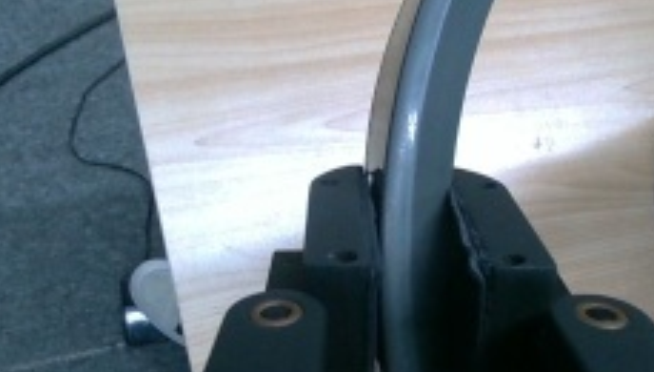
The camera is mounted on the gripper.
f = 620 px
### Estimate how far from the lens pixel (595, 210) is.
39.6 centimeters, roughly.

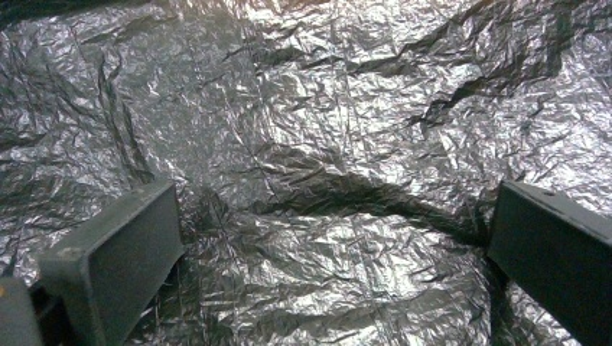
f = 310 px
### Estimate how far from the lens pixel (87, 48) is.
13.3 centimeters, roughly.

